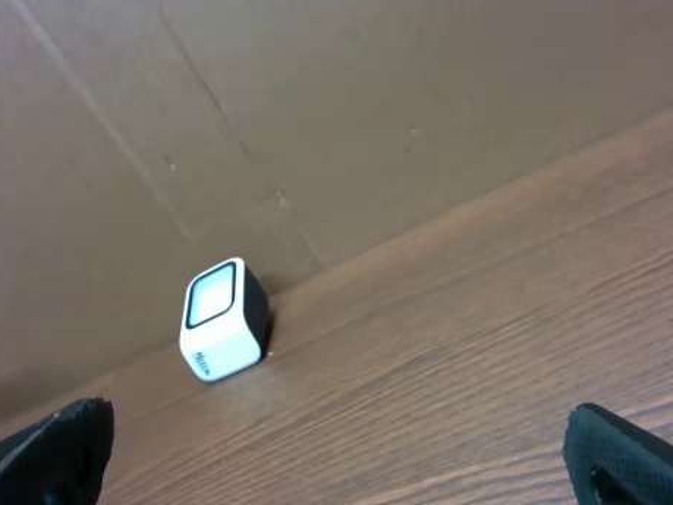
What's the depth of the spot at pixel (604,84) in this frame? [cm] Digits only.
53.2
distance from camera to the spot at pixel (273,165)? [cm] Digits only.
60.7
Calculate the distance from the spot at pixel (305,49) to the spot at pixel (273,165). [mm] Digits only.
145
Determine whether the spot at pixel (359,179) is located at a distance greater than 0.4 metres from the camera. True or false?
true
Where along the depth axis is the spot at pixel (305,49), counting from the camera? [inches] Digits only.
21.4
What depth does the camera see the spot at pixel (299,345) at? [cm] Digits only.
52.7
